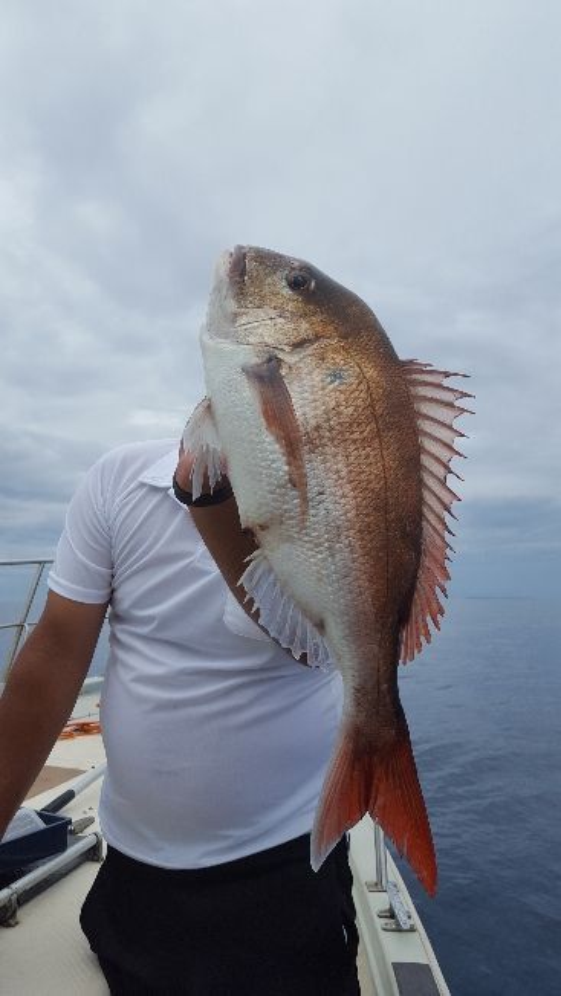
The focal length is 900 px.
Query: How far does the camera sit from the white polo shirt? Measure in metres.
Result: ~1.32 meters
Query: How far does the camera sit from point x=135, y=715? Measure in metres.
Result: ~1.35 meters
Query: How far does the camera sit from point x=283, y=565? Measure in metres.
Result: ~0.96 meters
Query: How far does the camera sit from point x=381, y=714? Measure in metres.
Result: ~1.00 meters
Query: How far does the camera sit from point x=130, y=682? Measure in metres.
Result: ~1.36 meters
